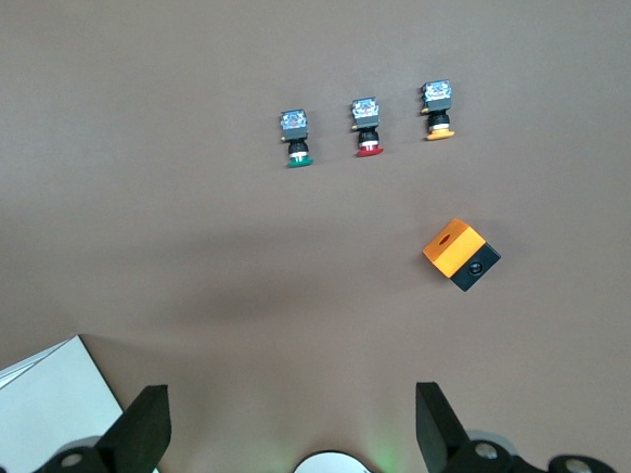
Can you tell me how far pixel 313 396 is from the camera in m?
0.713

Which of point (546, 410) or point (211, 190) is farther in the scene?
point (546, 410)

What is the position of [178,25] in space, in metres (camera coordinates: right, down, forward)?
(-0.197, -0.303, 0.601)

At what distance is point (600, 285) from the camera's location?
652mm

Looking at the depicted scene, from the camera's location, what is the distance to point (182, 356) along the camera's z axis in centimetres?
70.8

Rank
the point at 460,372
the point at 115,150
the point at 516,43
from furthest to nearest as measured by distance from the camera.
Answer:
the point at 460,372 → the point at 115,150 → the point at 516,43

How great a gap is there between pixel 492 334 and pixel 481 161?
281 mm

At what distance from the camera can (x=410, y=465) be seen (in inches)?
28.90

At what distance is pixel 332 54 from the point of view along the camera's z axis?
0.600 m

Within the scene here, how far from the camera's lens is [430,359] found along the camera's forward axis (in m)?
0.691

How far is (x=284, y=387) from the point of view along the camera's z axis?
71.3cm

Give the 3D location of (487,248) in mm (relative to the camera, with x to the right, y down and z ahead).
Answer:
(235, 17, 570)

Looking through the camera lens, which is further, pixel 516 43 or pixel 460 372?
pixel 460 372

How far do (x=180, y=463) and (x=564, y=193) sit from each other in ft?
2.597

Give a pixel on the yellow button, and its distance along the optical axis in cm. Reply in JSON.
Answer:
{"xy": [440, 124], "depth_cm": 59.8}

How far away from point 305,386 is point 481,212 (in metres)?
0.406

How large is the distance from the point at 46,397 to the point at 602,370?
0.859 m

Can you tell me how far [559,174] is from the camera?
2.034 feet
